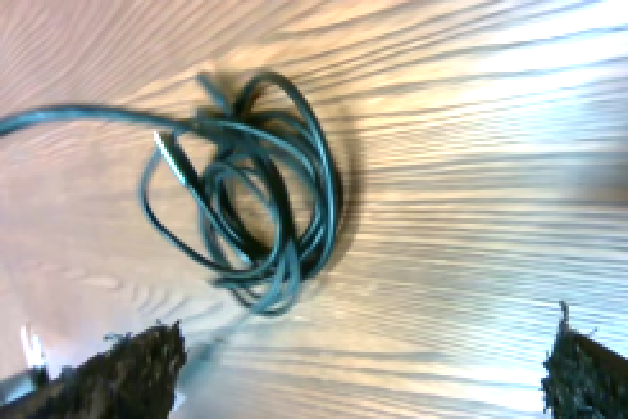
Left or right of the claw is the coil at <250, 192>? left
